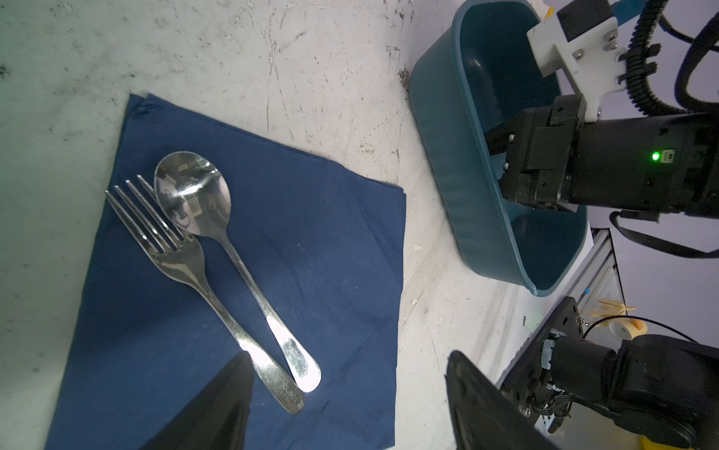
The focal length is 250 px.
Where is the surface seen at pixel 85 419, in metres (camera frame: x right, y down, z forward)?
(-0.130, 0.090, 0.122)

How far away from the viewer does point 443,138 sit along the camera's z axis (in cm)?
22.1

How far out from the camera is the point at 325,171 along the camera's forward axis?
188 millimetres

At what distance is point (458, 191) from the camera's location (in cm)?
23.1

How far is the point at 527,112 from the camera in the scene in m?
0.19

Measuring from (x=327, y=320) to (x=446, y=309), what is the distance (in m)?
0.13

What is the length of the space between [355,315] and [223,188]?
0.418 ft

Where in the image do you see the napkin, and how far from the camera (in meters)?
(311, 233), 0.184 meters

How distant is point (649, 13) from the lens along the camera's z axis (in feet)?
0.52

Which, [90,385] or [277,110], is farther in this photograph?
[277,110]

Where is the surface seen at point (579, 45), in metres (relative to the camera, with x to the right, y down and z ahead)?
(0.164, -0.120, 0.183)

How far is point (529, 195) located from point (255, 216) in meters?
0.19

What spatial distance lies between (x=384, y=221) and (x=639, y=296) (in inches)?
25.09

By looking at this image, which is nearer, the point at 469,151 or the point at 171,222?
the point at 171,222

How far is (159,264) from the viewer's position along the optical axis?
0.14 meters

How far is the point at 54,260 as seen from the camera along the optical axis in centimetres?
12.2

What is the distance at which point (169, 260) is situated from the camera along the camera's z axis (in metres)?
0.14

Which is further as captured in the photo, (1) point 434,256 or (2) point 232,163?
(1) point 434,256
